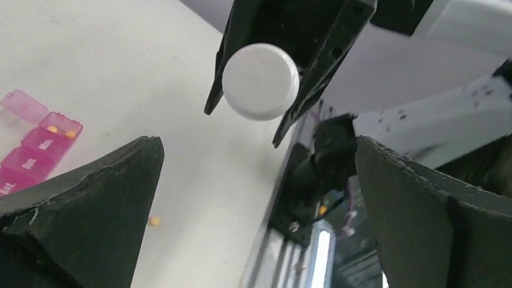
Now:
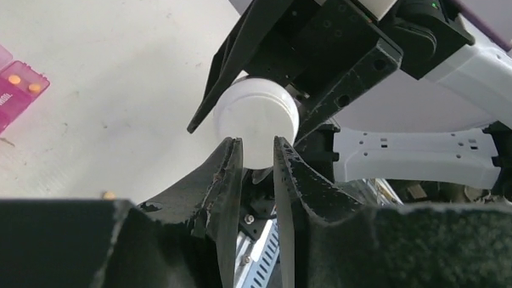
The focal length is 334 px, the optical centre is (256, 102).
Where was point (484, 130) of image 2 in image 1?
[494, 74]
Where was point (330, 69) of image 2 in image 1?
[323, 29]
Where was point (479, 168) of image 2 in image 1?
[500, 110]
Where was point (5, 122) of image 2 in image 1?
[51, 164]
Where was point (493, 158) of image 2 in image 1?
[511, 95]
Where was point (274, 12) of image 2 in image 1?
out of view
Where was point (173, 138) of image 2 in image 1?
[203, 161]
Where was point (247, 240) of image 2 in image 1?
[298, 247]
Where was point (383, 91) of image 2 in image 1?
[392, 82]
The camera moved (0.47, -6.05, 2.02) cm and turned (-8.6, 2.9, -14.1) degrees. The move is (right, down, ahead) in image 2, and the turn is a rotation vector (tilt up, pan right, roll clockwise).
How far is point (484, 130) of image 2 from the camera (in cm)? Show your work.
Match in image 1: (494, 74)
Lens distortion: small
With the camera's turn undone = (494, 74) rotated by (8.6, -2.9, 14.1) degrees = (478, 81)
Shift in y = 81 − 130 = -49 px
Pixels from centre = 81 − 102 = -21 px
Depth = (focal length × move down − pixels from centre × move ahead) ÷ shift = (334 × (-6.05) − (-21) × 2.02) ÷ (-49) = (-2020.7 − (-42.42)) ÷ (-49) = -1978.28 ÷ (-49) = 40.4 cm
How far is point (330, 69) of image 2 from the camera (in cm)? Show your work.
Match in image 1: (323, 29)
Lens distortion: small
With the camera's turn undone = (323, 29) rotated by (8.6, -2.9, 14.1) degrees = (331, -7)
Shift in y = -7 − 69 = -76 px
Pixels from centre = -7 − 102 = -109 px
Depth = (focal length × move down − pixels from centre × move ahead) ÷ shift = (334 × (-6.05) − (-109) × 2.02) ÷ (-76) = (-2020.7 − (-220.18)) ÷ (-76) = -1800.52 ÷ (-76) = 23.7 cm
